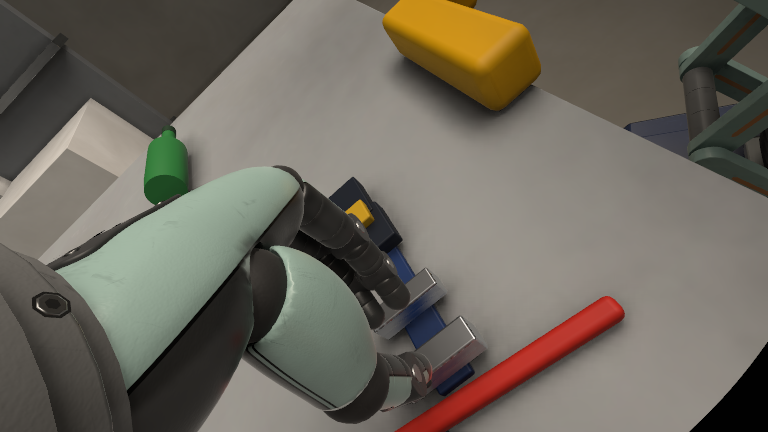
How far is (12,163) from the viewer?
104.77 inches

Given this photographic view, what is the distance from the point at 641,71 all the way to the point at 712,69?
0.690 m

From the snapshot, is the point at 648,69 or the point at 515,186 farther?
the point at 648,69

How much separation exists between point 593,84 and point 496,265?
54.06 inches

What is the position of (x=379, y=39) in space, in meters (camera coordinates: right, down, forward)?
(-0.007, -0.266, 0.582)

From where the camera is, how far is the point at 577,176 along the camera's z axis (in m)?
0.287

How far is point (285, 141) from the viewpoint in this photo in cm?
58.5

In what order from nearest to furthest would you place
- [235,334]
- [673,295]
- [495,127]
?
[235,334] < [673,295] < [495,127]

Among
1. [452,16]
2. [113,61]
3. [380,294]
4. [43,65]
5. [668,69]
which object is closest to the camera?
[380,294]

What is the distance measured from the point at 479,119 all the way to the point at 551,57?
1.429m

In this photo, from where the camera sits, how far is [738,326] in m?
0.196

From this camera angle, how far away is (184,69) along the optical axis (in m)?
4.143

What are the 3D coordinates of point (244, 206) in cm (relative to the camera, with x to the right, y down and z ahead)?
(-3.4, -0.2, 9.5)

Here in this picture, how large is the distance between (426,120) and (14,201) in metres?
2.711

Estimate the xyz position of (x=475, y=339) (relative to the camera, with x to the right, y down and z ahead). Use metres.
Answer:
(0.056, 0.076, 0.238)

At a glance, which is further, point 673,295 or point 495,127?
point 495,127

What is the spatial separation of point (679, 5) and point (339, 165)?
1.543 metres

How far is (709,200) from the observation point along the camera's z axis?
0.231 meters

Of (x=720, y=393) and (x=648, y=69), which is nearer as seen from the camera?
(x=720, y=393)

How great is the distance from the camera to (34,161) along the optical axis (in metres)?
2.580

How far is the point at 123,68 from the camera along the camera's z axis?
392.7 centimetres

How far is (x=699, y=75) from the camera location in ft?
2.262

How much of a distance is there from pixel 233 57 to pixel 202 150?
4057mm
